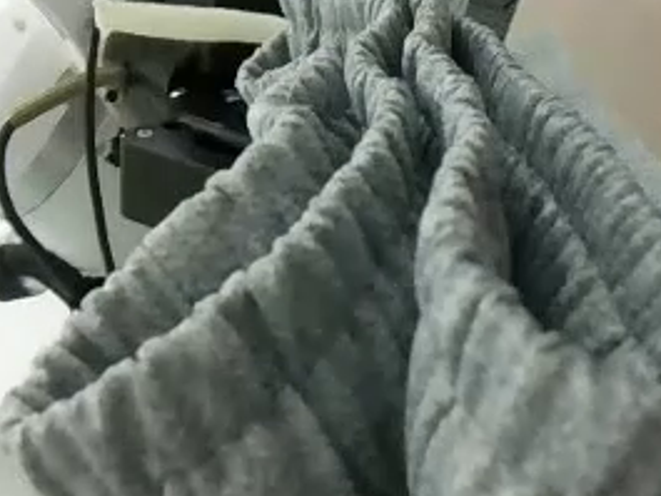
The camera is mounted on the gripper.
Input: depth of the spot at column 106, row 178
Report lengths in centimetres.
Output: 36.2 centimetres
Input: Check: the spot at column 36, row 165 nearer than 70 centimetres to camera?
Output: yes
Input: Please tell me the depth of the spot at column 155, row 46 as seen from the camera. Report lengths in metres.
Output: 0.330 metres
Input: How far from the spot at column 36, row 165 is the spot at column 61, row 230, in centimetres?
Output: 3.2 centimetres
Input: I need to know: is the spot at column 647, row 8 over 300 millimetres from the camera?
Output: yes
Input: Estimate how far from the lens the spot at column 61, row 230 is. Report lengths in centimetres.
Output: 38.3 centimetres
